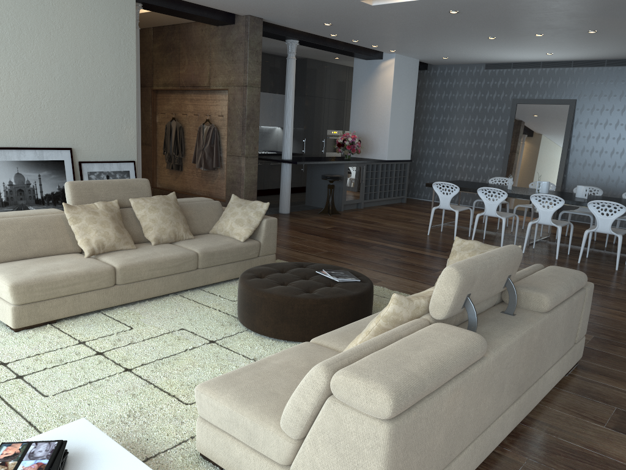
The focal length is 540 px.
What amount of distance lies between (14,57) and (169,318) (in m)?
3.32

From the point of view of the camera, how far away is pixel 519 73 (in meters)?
10.8

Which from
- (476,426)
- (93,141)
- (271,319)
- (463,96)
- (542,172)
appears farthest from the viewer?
(463,96)

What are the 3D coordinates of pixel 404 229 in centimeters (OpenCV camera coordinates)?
(145, -9, 862)

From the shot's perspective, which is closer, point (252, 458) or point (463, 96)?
point (252, 458)

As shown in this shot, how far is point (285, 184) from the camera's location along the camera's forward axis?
9385 millimetres

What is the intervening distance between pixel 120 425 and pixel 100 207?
7.97 ft

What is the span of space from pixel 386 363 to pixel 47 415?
1.83m

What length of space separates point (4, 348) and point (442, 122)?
1034 cm

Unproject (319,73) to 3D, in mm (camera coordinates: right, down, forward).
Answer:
(146, -3660, 12319)

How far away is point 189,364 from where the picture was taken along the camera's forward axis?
3.38m

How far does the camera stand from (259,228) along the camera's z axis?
5.41 metres

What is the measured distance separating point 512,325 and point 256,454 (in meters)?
1.41

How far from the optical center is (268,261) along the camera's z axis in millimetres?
5502

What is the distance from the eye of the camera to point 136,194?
501 cm

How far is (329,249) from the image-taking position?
271 inches

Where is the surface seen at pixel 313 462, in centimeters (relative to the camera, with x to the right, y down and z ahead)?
(0, 82, 196)

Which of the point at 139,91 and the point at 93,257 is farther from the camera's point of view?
the point at 139,91

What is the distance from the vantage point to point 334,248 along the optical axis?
22.9ft

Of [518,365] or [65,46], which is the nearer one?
[518,365]

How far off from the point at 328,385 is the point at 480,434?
934 millimetres

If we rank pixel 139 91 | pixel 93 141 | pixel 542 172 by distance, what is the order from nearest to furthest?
1. pixel 93 141
2. pixel 139 91
3. pixel 542 172

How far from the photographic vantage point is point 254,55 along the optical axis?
25.5 feet
